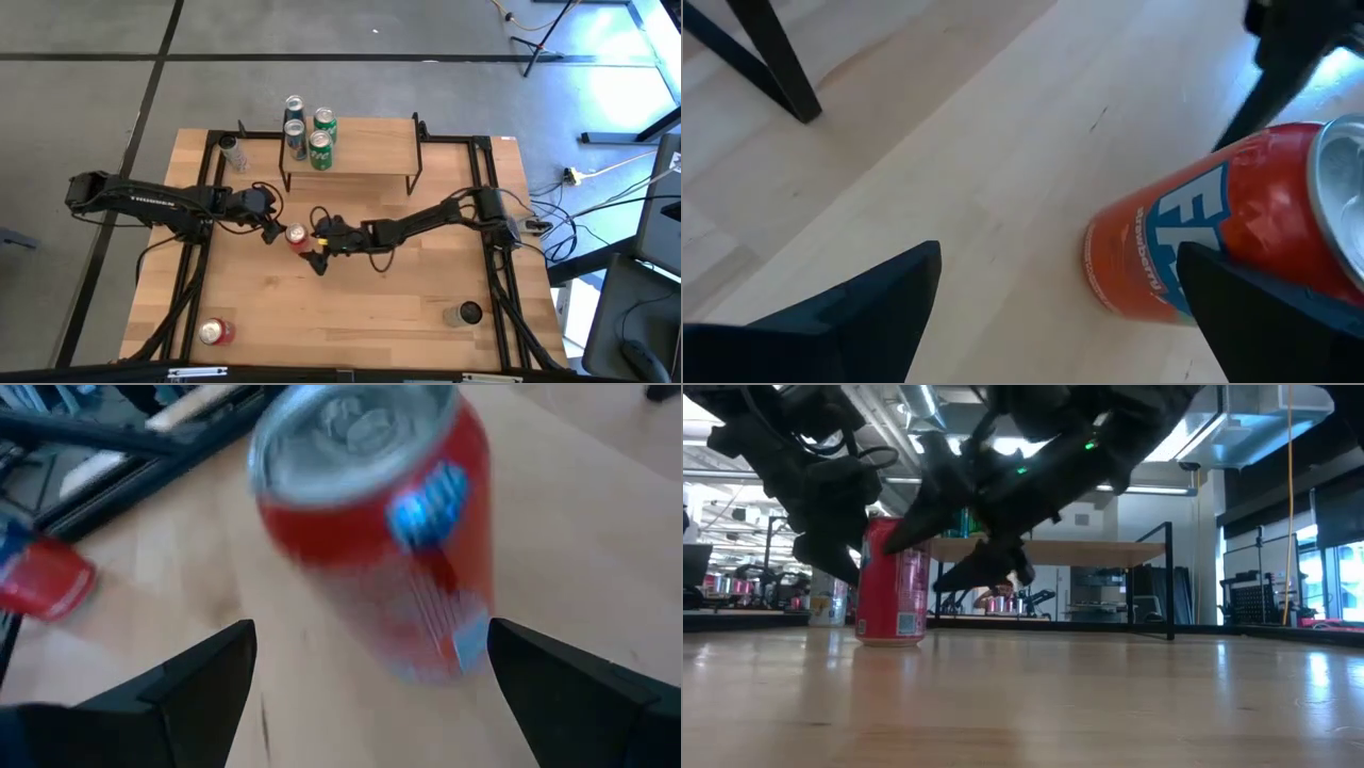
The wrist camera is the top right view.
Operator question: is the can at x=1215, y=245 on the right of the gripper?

yes

